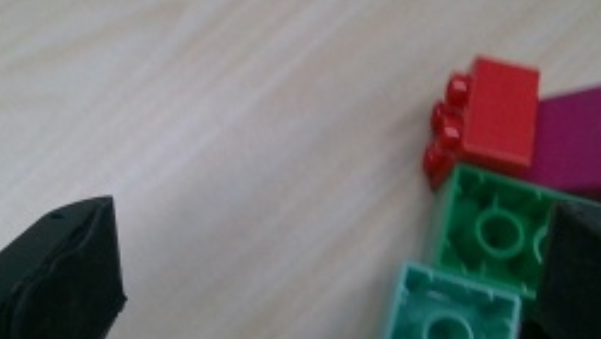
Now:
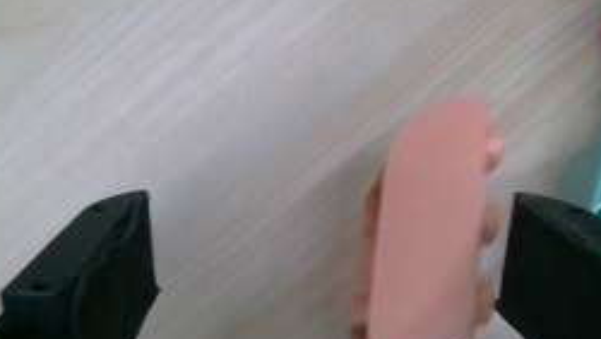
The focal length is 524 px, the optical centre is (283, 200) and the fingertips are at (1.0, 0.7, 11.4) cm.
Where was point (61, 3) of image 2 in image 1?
out of view
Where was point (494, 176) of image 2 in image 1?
[328, 298]
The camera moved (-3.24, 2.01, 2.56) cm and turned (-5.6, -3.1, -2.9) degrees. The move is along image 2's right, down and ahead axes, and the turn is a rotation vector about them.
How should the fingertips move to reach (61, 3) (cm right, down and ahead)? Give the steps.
Same point in image 1: out of view, so can't triangulate
Depth by eye ≈ 15.1 cm
Right of the camera = (x − centre x) × depth ÷ focal length = (61 − 283) × 15.1 ÷ 524 = -6.4 cm
Down from the camera = (y − centre y) × depth ÷ focal length = (3 − 200) × 15.1 ÷ 524 = -5.7 cm
From the fingertips = (right, down, depth) − fingertips = (-6.4, -5.7, 15.1) − (1.0, 0.7, 11.4) = (-7.4, -6.4, 3.7) cm
Would closing now pinch that exact spot? no
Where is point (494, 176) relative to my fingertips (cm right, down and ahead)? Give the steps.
Same point in image 1: (328, 298)
Lens distortion: small
Without the rotation = (328, 298) rotated by (5.6, 3.1, 2.9) degrees = (352, 249)
Disparity in x = 352 − 494 = -142 px
Pixels from centre = 352 − 283 = 69 px
Depth = (focal length × move right − pixels from centre × move ahead) ÷ disparity = (524 × (-3.24) − 69 × 2.56) ÷ (-142) = (-1697.76 − 176.64) ÷ (-142) = -1874.4 ÷ (-142) = 13.2 cm
Right of the camera = (x − centre x) × depth ÷ focal length = (494 − 283) × 13.2 ÷ 524 = 5.3 cm
Down from the camera = (y − centre y) × depth ÷ focal length = (176 − 200) × 13.2 ÷ 524 = -0.6 cm
From the fingertips = (right, down, depth) − fingertips = (5.3, -0.6, 13.2) − (1.0, 0.7, 11.4) = (4.3, -1.3, 1.8) cm
Would closing now pinch that exact spot? no
